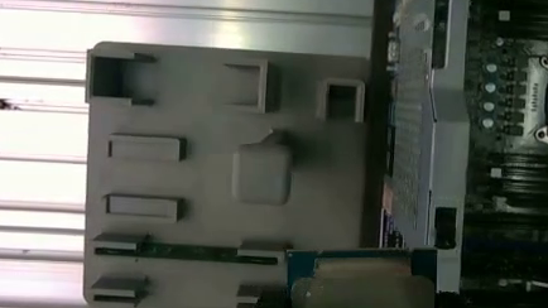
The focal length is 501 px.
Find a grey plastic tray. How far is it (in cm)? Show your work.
Position in the image: (182, 95)
Opposite edges: (85, 175), (364, 187)
Span in pixels = √((364 − 85)² + (187 − 175)²) = 279 px
Physical span ≈ 21.6 cm
Distance from the camera = focal length × physical span ÷ span in pixels = 501 × 21.6 ÷ 279 = 38.8 cm
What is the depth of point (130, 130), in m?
0.384
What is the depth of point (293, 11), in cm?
38.9
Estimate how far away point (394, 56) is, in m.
0.363
